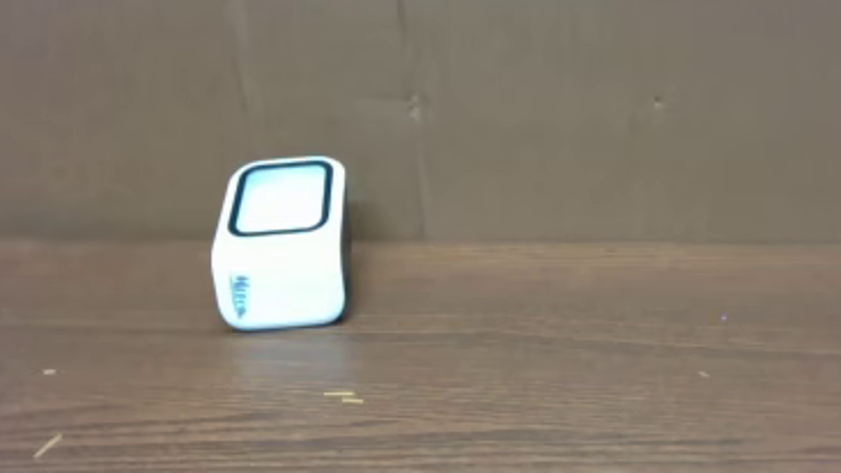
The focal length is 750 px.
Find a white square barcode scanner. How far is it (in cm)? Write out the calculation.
Position in the image: (279, 253)
Edge pixels: (214, 243), (348, 243)
Size in pixels = 348 - 214 = 134 px
Real size ≈ 9.4 cm
Depth = focal length · real size / size in pixels = 750 · 9.4 / 134 = 52.6 cm
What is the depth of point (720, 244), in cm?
61.3
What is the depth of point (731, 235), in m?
0.61
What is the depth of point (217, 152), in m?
0.67
